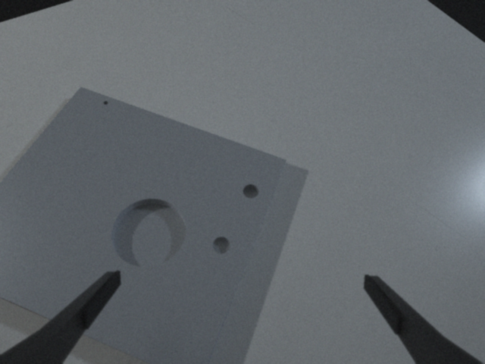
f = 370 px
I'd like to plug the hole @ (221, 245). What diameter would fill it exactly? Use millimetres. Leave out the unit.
13

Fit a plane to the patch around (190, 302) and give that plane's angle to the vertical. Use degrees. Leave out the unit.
90

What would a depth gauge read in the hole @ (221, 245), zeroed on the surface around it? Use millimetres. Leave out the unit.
5

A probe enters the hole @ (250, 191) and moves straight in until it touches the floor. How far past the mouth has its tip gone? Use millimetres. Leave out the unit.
7

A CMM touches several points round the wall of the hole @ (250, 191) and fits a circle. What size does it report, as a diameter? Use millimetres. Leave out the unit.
12

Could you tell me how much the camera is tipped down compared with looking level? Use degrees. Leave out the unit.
60

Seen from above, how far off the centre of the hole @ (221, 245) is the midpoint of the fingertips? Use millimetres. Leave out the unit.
51

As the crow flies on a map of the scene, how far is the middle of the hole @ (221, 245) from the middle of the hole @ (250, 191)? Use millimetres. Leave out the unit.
50

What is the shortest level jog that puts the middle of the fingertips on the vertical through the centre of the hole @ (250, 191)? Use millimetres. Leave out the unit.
97

